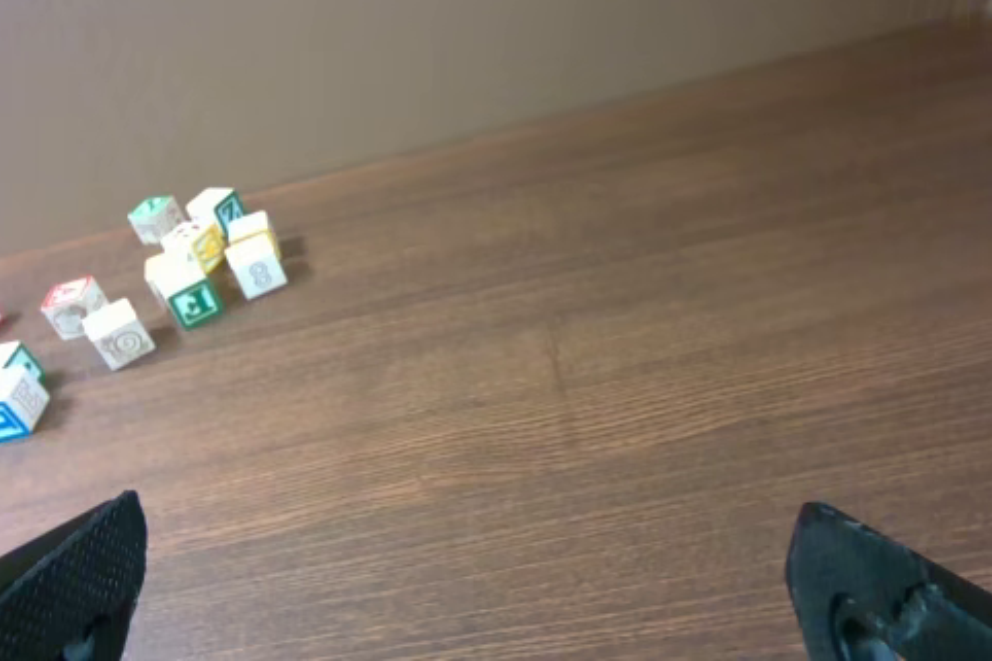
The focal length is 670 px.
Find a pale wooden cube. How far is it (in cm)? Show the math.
Location: (114, 330)
Edge pixels: (102, 309), (133, 361)
Apparent size = √((133 − 102)² + (361 − 309)²) = 61 px
Physical size ≈ 3.8 cm
Distance = focal length × physical size ÷ apparent size = 670 × 3.8 ÷ 61 = 41.7 cm
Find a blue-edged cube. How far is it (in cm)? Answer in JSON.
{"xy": [1, 406], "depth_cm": 38.4}
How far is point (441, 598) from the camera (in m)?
0.261
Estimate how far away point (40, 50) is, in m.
0.529
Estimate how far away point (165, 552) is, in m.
0.306
